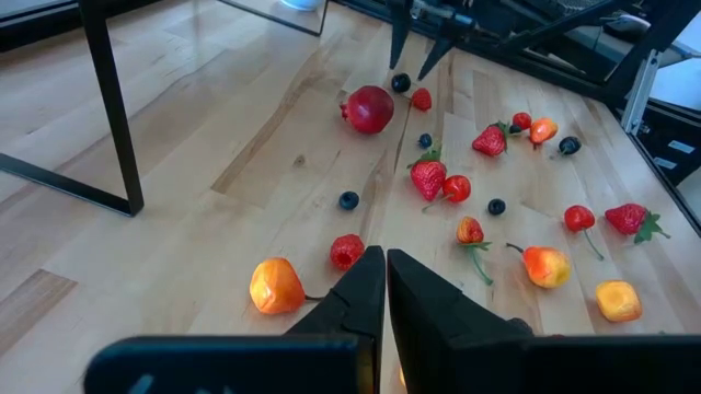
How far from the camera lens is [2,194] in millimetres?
228

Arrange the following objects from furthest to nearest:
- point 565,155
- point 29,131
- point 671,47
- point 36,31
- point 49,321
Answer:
point 671,47 → point 565,155 → point 36,31 → point 29,131 → point 49,321

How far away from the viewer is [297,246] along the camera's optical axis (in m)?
0.262

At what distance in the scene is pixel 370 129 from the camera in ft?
1.226

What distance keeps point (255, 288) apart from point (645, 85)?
763 mm

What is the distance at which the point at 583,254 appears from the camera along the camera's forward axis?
1.122ft

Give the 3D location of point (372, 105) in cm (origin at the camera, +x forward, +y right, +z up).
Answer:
(36.0, 2.0, 9.6)

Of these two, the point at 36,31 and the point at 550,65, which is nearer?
the point at 36,31

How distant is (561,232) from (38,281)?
16.56 inches

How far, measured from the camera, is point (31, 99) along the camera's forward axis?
11.70 inches

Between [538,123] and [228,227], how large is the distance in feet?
1.407

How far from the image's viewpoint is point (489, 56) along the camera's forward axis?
2.271ft

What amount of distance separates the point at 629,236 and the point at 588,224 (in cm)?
7.5

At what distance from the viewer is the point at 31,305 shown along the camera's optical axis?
191 millimetres

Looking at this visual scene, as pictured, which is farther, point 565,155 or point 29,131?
point 565,155

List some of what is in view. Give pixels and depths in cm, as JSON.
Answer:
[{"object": "raspberry", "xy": [346, 251], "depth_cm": 25.1}, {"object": "orange fruit", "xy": [275, 285], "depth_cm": 20.5}, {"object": "pomegranate", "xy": [369, 111], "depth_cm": 36.0}]

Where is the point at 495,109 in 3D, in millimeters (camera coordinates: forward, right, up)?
(503, 202, 129)

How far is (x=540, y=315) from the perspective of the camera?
0.905 feet
